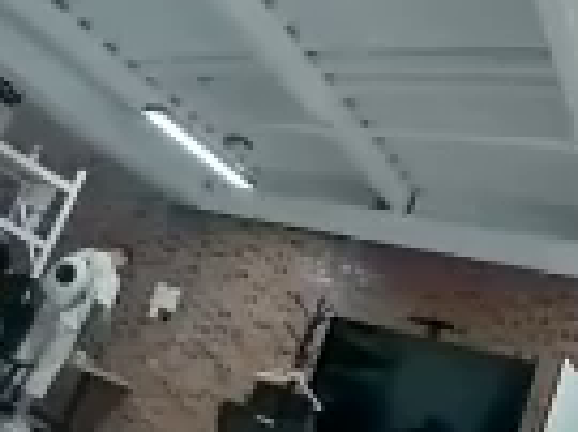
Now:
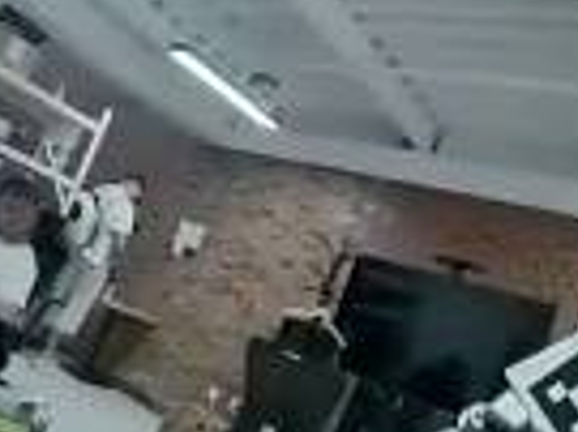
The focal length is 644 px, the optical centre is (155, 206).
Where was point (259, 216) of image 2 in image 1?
[234, 278]
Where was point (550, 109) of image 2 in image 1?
[523, 165]
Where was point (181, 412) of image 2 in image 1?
out of view
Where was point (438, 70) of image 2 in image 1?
[411, 129]
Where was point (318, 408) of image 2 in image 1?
out of view
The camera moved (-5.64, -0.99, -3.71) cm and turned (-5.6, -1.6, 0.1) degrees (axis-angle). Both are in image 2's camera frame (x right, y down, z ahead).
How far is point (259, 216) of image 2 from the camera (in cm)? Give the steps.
In image 1: (234, 278)
Lens distortion: small
Corrected for the turn = (234, 278) rotated by (5.6, 1.6, -0.1) degrees = (252, 215)
Parallax in x = 252 − 259 = -7 px, too small to triangulate
Depth ≈ 503.1 cm
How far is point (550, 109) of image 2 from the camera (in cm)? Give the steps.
In image 1: (523, 165)
Lens distortion: too large to triangulate
Depth ≈ 347.8 cm
